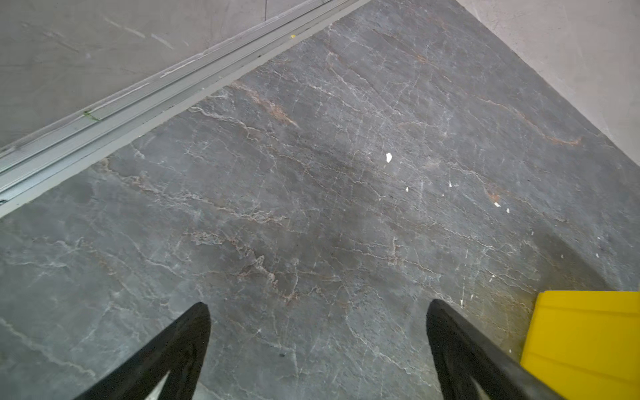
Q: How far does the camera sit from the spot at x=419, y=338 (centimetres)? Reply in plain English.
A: The range from the camera to the spot at x=419, y=338 is 17.3 cm.
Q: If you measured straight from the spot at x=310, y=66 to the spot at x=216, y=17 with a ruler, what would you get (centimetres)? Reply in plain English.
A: The actual distance between the spot at x=310, y=66 and the spot at x=216, y=17 is close to 12.0 cm.
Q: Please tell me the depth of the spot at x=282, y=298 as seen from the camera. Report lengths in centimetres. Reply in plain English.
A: The range from the camera to the spot at x=282, y=298 is 15.8 cm.
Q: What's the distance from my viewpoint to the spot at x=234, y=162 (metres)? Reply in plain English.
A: Along the camera's viewing axis, the spot at x=234, y=162 is 0.183 m out.
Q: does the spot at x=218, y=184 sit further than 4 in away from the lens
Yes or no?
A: Yes
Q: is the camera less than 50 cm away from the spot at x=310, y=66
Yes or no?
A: Yes
